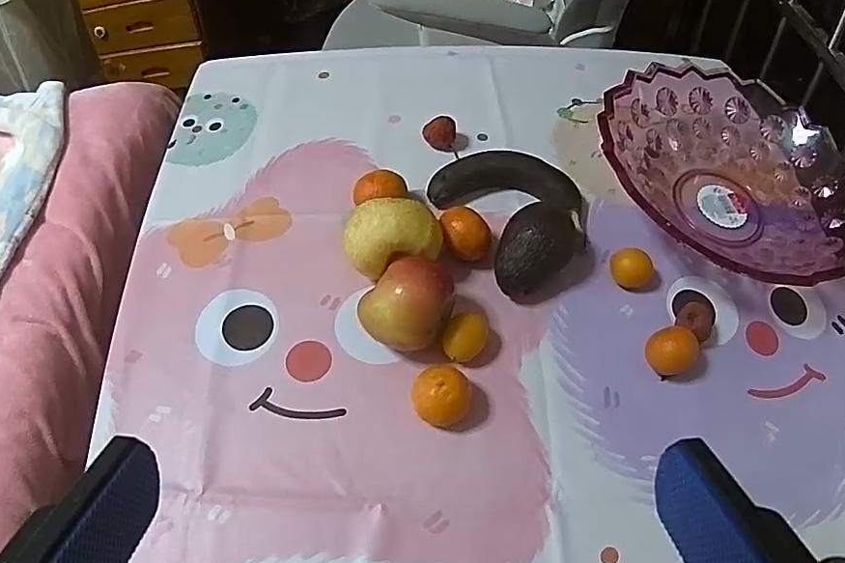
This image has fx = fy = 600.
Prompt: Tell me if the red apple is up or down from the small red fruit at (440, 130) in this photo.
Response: Down.

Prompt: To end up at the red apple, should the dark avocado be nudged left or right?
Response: Left.

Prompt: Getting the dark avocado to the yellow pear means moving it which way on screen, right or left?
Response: Left.

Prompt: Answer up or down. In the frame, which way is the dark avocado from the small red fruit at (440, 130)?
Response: Down.

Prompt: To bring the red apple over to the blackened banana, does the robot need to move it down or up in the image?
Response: Up.

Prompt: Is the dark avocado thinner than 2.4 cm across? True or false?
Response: False.

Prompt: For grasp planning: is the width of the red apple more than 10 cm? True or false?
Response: False.

